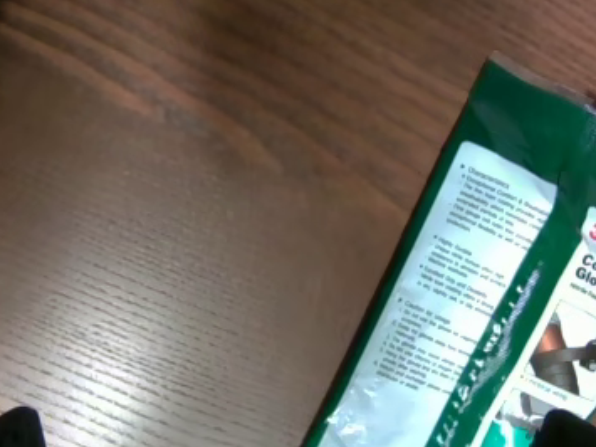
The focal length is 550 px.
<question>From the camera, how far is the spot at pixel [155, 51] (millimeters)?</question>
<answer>238 millimeters</answer>
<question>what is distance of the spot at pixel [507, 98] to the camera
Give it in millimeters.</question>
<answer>260 millimeters</answer>
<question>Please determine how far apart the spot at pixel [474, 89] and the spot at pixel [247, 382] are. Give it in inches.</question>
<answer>7 inches</answer>
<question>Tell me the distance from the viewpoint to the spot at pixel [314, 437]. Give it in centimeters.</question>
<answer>26 centimeters</answer>
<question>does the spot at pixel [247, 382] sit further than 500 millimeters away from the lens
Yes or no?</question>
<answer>no</answer>
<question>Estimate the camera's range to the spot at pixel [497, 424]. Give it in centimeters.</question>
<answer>26 centimeters</answer>
